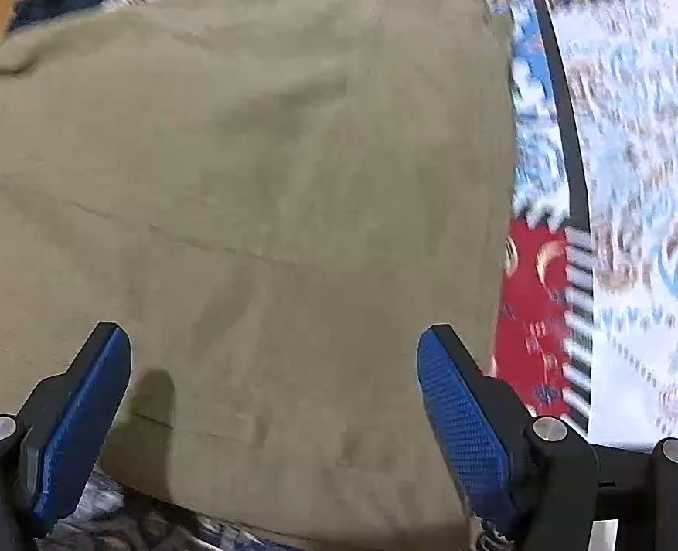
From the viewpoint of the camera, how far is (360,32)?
9.37 inches

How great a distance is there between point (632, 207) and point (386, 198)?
0.360ft

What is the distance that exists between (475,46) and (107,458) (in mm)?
255

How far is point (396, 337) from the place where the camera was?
14.8cm

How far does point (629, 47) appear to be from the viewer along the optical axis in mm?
217

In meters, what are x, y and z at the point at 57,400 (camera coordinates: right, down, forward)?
(-0.051, 0.025, 0.076)

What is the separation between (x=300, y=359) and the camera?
138 mm

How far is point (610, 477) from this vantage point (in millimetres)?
71

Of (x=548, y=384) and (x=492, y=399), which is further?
(x=548, y=384)

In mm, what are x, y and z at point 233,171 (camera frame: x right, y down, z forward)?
(-38, -38, 170)

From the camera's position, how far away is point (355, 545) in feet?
0.37

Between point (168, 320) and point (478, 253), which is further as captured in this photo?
point (478, 253)

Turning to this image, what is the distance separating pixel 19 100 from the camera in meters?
0.19

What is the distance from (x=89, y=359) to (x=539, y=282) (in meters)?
0.16

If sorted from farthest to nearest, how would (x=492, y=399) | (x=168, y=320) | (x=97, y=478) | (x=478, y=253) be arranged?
1. (x=478, y=253)
2. (x=168, y=320)
3. (x=97, y=478)
4. (x=492, y=399)

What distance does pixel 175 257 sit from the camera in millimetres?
150

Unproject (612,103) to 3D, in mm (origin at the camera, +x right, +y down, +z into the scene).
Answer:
(149, -84, 212)

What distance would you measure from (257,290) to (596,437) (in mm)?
127

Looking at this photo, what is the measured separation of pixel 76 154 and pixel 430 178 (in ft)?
0.48

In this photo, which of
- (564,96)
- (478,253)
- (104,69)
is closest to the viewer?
(478,253)

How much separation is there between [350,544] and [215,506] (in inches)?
1.43

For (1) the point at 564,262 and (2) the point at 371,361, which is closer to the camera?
(2) the point at 371,361

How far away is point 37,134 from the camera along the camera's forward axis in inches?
6.91
